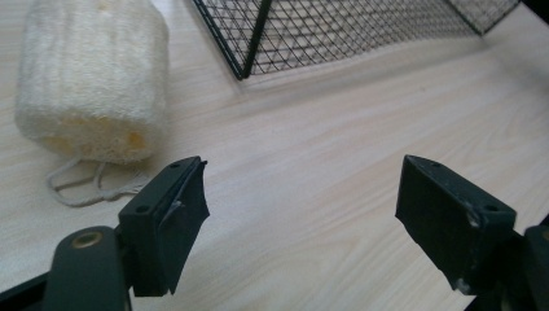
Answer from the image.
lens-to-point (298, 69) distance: 241 mm.
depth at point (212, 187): 170 mm.
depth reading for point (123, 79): 121 mm.
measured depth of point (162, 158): 169 mm.
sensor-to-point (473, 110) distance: 292 mm.
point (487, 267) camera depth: 68 mm.
